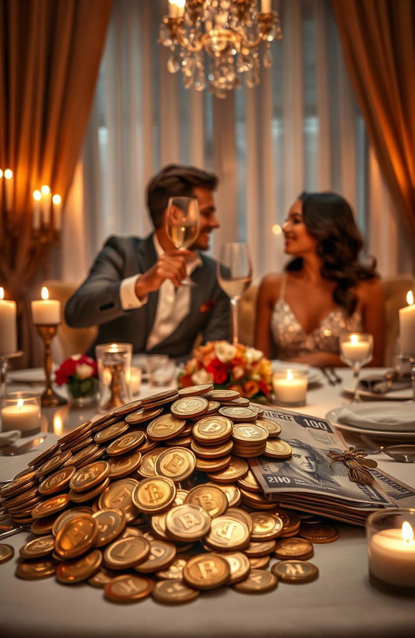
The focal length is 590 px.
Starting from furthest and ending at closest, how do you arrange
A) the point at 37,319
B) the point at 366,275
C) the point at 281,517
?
the point at 366,275 > the point at 37,319 > the point at 281,517

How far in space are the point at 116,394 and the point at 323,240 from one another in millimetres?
1885

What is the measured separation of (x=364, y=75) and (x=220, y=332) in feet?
7.05

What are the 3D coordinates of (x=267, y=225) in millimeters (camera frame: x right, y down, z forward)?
(412, -643, 4020)

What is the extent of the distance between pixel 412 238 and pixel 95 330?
218 cm

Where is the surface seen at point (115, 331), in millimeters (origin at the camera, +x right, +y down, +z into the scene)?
(-422, 58, 2695)

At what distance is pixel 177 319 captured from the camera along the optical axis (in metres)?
2.83

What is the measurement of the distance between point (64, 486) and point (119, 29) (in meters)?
3.89

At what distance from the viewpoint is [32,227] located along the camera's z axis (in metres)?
3.79

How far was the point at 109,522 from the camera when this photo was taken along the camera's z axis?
65 cm

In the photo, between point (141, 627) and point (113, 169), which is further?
point (113, 169)

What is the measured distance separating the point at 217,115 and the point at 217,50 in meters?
1.90

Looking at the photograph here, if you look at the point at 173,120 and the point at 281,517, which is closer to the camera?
the point at 281,517

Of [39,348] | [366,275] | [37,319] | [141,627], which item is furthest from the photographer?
[39,348]

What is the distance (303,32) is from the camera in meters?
3.96

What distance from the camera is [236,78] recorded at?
232 centimetres

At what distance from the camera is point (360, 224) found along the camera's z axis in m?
4.08

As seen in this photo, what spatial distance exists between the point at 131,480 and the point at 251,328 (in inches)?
106

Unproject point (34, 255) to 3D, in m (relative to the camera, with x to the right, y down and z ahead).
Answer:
(-1.13, -0.42, 3.82)

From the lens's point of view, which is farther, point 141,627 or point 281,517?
point 281,517

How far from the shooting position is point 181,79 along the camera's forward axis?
157 inches

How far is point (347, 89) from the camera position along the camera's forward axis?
13.1 feet

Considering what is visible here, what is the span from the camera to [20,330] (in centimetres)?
387
